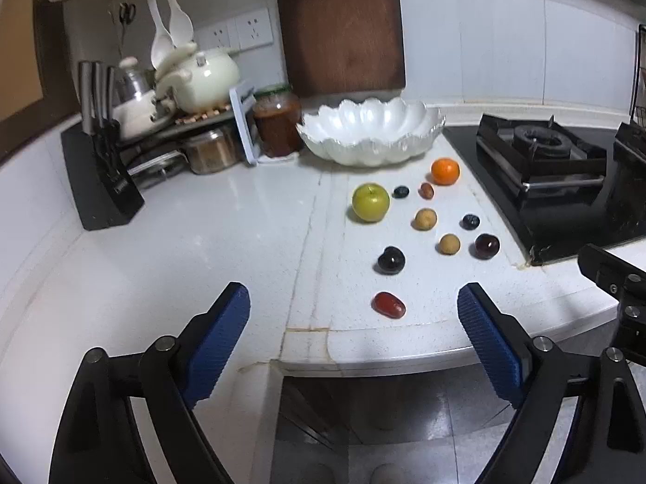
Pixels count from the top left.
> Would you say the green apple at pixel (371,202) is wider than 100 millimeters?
No.
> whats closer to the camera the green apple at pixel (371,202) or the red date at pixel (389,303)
The red date is in front.
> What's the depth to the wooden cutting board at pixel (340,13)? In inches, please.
About 20.4 inches.
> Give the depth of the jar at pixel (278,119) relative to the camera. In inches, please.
I'd say 20.9 inches.
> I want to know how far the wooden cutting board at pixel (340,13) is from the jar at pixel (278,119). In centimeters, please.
Best guess: 27.8 centimeters.
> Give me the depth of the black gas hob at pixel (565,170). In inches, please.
I'd say 14.1 inches.
